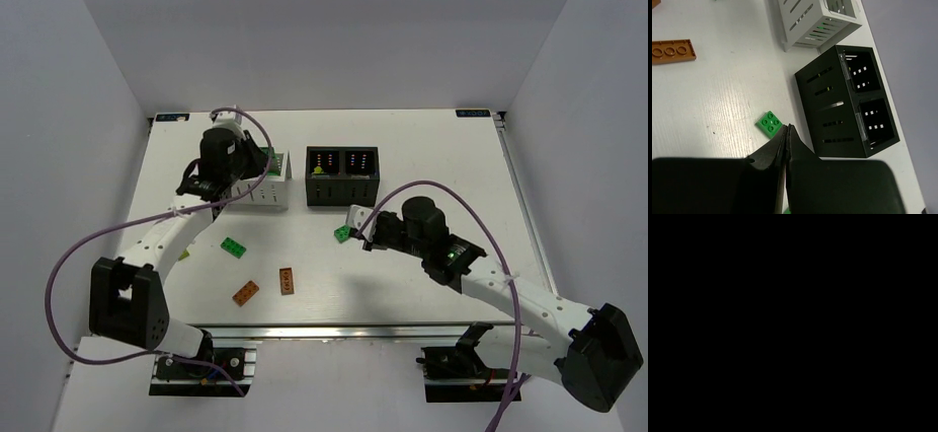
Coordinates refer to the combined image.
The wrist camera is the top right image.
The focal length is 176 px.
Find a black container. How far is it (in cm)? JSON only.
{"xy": [848, 102], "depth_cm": 28.0}
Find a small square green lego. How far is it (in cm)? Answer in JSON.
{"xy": [770, 122], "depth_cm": 31.7}
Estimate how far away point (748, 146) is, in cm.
30.5
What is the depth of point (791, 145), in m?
0.10
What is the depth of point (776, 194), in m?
0.07
